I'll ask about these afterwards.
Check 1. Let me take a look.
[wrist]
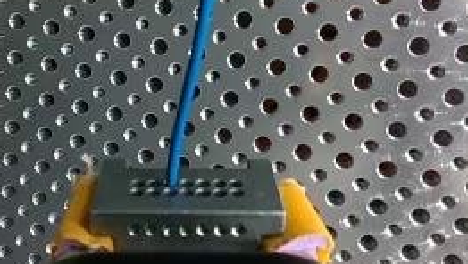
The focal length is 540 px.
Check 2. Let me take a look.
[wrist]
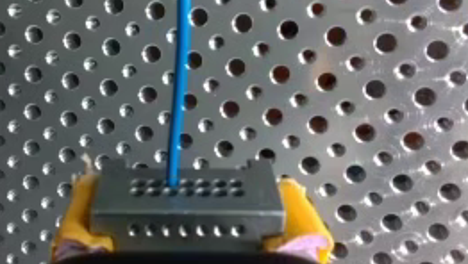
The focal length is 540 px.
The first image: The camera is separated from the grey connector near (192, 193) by 11.6 centimeters.
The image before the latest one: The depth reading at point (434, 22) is 25.0 centimeters.
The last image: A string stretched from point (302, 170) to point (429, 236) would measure 6.4 centimeters.
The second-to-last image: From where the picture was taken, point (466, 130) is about 26.1 centimeters away.
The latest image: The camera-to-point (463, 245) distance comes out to 25.6 centimeters.
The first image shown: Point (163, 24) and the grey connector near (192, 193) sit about 16.8 centimeters from each other.
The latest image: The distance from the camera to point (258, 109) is 25.0 centimeters.
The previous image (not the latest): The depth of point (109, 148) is 29.4 centimeters.
